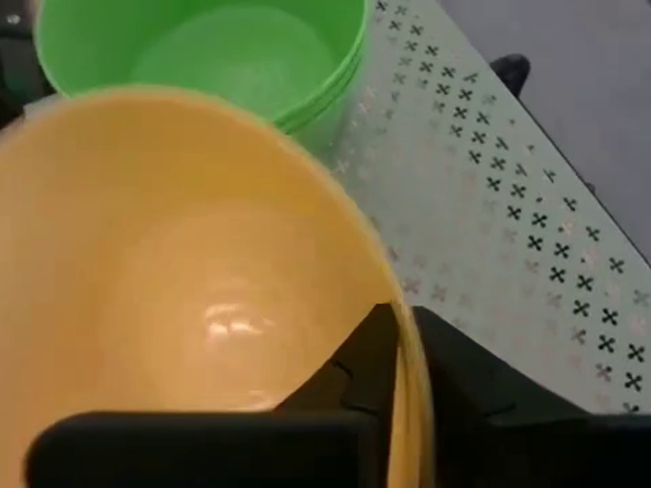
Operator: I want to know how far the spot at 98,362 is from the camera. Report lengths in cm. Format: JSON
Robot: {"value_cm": 14.4}
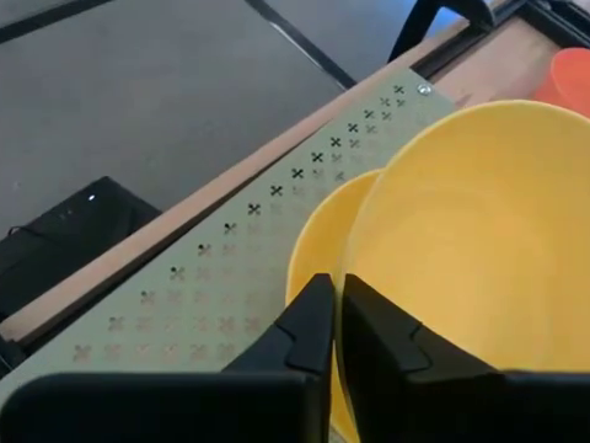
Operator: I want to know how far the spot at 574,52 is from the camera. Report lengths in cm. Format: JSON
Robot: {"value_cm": 45.7}
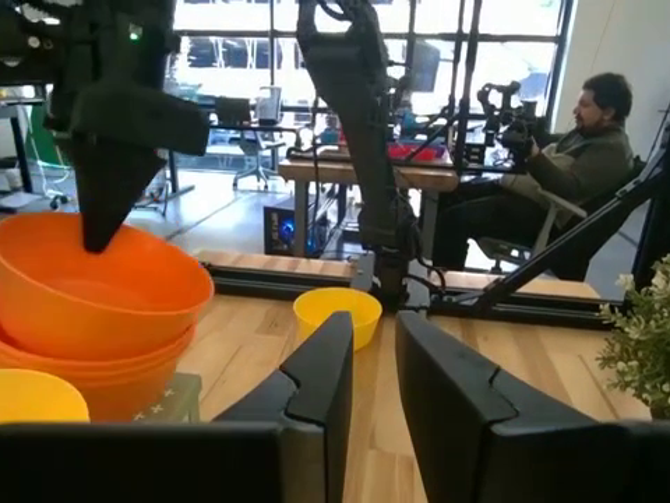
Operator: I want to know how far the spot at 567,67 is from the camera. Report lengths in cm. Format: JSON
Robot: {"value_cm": 350.2}
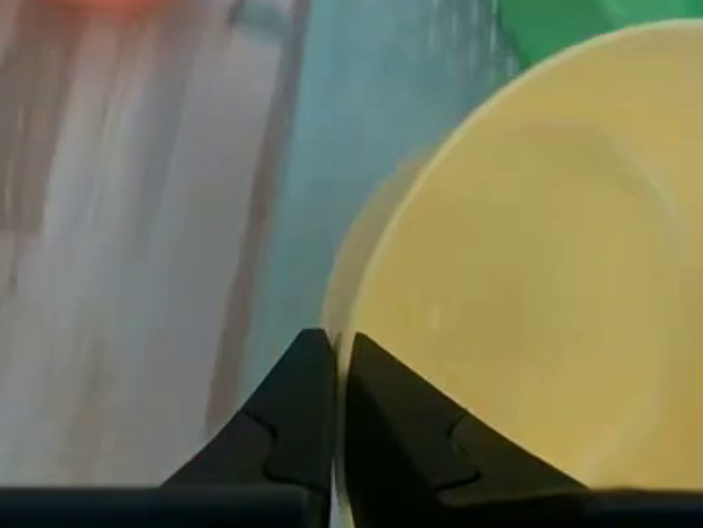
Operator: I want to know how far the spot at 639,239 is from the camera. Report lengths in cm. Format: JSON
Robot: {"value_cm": 15.7}
